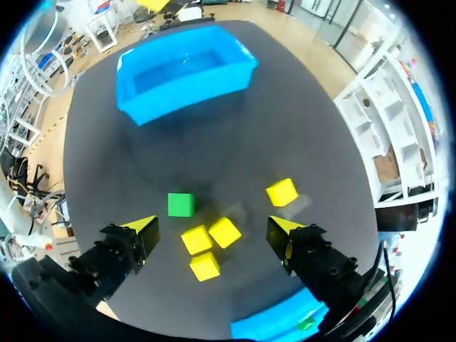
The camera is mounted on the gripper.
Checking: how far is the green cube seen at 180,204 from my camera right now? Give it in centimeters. Approximately 17.9cm.
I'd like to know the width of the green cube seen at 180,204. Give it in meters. It's about 0.034m across.
